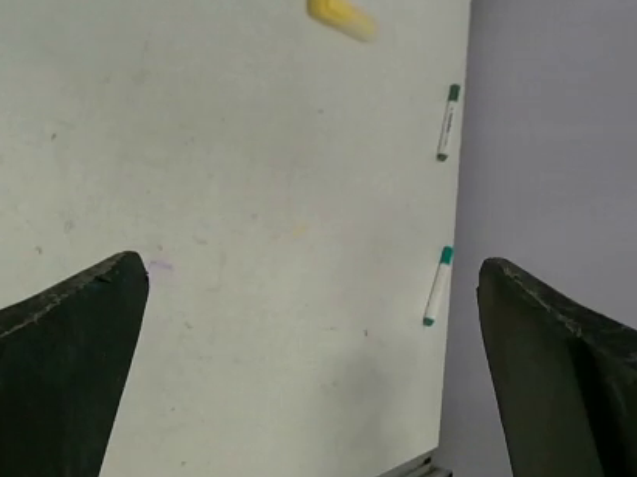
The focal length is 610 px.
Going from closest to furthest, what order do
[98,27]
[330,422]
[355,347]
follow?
[98,27] < [330,422] < [355,347]

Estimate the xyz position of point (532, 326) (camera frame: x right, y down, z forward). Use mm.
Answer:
(38, 15, 108)

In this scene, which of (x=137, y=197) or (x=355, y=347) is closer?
(x=137, y=197)

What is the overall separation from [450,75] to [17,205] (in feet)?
2.192

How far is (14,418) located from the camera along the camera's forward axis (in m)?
0.093

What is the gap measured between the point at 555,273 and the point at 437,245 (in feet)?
0.595

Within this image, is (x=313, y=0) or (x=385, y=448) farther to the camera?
(x=385, y=448)

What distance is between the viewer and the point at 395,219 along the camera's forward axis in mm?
680

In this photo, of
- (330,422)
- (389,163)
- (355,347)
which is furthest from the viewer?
(389,163)

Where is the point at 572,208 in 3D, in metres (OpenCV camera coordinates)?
(0.355, -0.042, 0.838)

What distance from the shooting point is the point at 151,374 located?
14.35 inches

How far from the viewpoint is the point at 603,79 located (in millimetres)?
835

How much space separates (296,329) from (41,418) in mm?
408

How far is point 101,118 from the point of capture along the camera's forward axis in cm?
32.0

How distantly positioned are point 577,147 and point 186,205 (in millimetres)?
652

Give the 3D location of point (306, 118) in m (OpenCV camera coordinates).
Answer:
(-0.010, -0.100, 0.500)

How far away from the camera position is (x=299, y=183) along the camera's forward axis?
499 millimetres

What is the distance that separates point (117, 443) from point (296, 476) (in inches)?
8.50

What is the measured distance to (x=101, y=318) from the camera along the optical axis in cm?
12.6

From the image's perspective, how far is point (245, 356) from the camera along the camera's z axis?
1.465 ft

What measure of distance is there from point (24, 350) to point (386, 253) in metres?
0.579

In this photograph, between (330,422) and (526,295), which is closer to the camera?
(526,295)

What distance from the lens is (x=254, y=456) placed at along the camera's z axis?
464 mm
